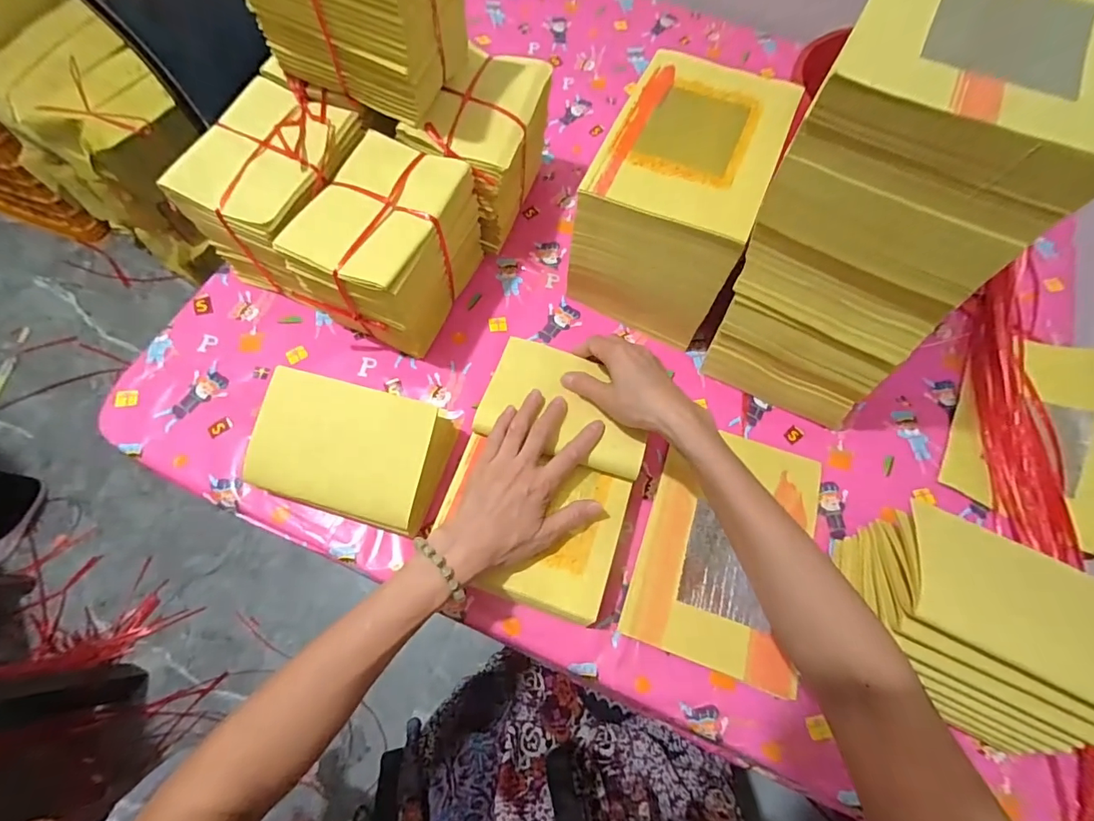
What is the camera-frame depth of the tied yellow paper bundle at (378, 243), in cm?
50.6
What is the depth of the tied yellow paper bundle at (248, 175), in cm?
52.0
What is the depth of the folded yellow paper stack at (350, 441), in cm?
45.6
